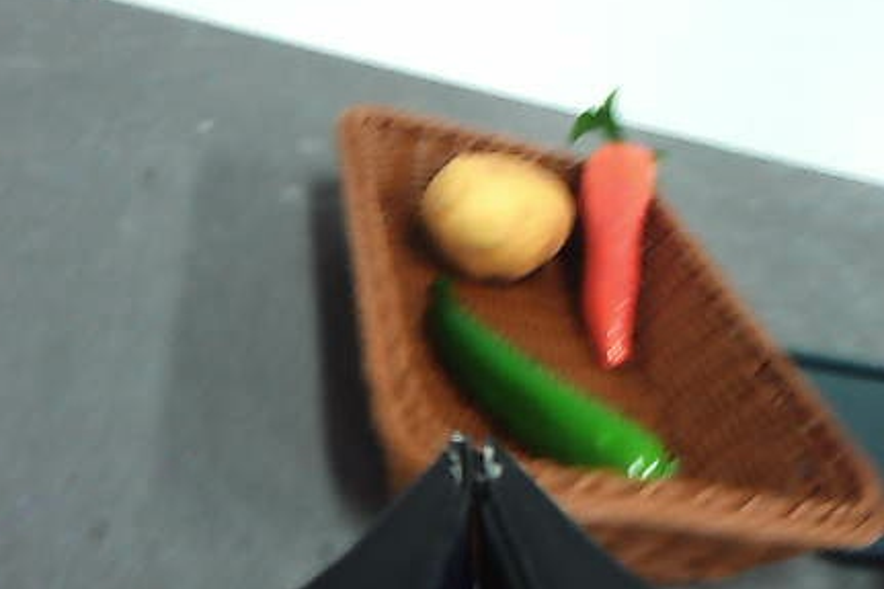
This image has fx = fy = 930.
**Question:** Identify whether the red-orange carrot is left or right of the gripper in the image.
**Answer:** That's right.

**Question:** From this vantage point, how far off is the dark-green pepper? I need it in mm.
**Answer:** Approximately 367 mm.

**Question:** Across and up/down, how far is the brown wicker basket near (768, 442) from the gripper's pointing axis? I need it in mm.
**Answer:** Shift 120 mm right and 126 mm down.

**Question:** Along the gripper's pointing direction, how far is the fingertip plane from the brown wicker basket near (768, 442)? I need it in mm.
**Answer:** 233 mm.

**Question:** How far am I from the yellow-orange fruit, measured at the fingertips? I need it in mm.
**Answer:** roughly 337 mm

